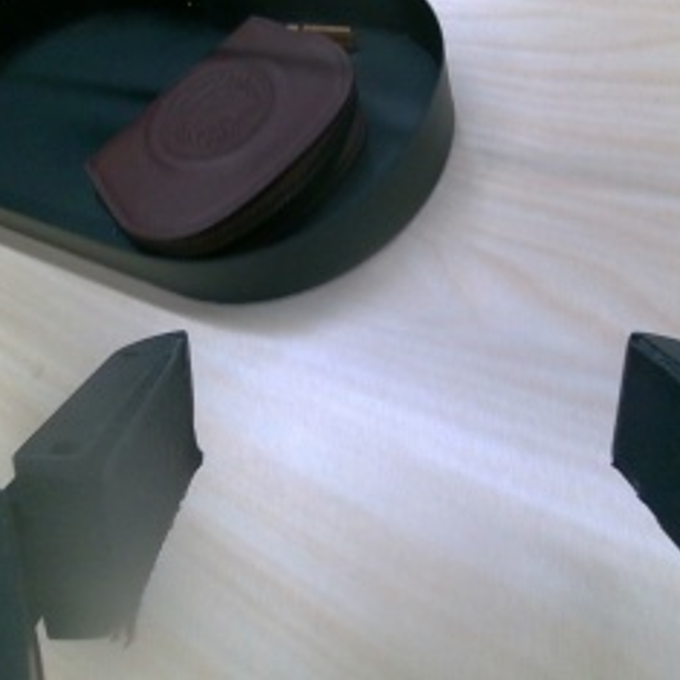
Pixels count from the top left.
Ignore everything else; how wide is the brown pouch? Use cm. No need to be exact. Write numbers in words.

eleven centimetres

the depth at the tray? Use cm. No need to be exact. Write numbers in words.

twenty-two centimetres

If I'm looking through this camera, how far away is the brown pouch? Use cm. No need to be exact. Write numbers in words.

twenty-four centimetres

